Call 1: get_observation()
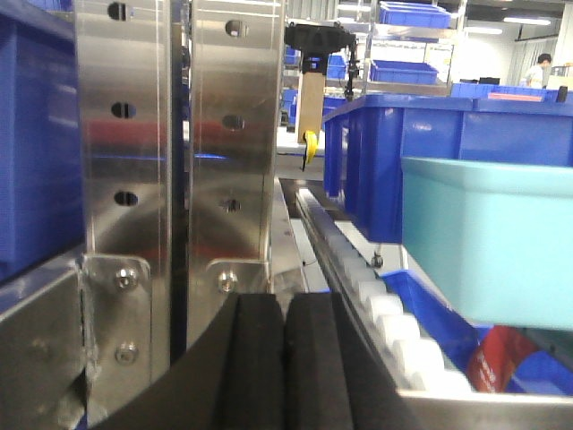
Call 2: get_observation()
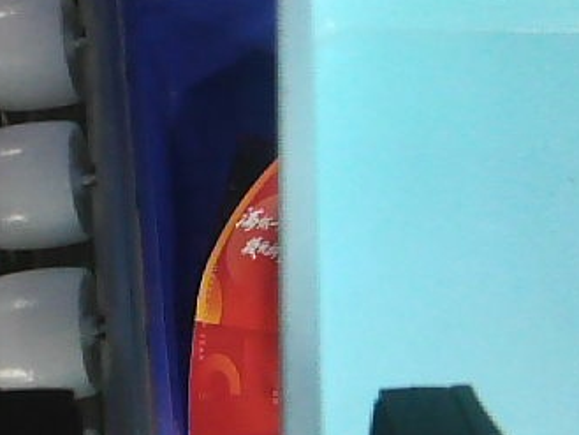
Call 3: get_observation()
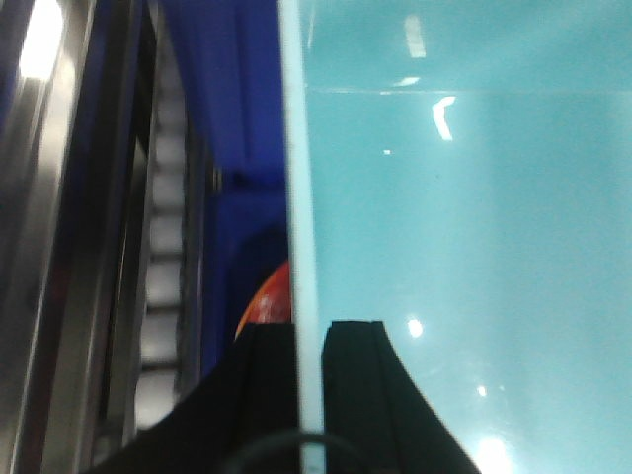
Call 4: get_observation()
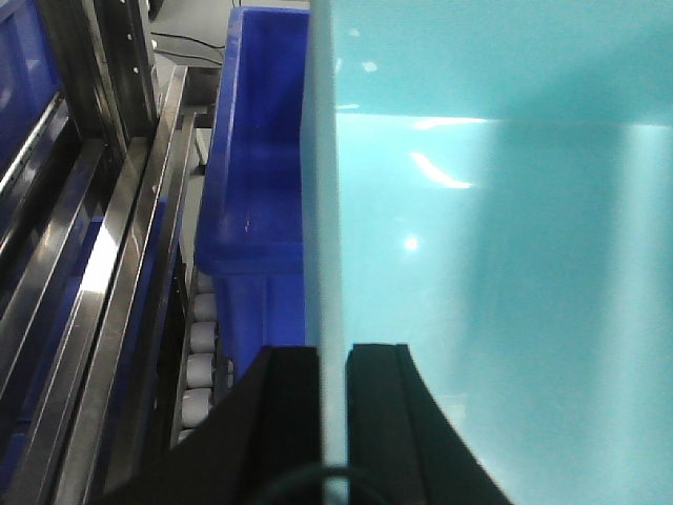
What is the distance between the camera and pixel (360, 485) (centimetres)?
7.3 cm
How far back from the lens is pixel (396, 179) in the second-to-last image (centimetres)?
21.2 cm
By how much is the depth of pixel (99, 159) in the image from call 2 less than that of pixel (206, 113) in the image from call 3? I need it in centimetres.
7.7 cm
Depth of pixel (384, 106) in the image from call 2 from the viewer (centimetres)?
24.4 cm
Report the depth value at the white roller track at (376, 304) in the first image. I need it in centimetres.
34.8 cm
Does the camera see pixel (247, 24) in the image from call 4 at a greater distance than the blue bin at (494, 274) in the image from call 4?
yes
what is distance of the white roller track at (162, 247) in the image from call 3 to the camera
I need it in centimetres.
35.7 cm
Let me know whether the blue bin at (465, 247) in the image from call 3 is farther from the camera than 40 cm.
no
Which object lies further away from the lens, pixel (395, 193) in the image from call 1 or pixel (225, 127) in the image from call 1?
pixel (395, 193) in the image from call 1
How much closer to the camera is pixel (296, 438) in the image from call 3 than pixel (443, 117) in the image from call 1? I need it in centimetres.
42.3 cm
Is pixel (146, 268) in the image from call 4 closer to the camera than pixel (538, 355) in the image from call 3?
no
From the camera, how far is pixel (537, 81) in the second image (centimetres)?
23.7 cm
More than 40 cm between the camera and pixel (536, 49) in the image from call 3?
no
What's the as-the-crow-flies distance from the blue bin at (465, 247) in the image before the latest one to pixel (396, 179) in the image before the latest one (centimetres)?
4.1 cm
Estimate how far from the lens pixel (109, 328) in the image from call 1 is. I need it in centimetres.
27.7 cm
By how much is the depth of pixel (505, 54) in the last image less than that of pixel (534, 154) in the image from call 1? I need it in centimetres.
23.7 cm
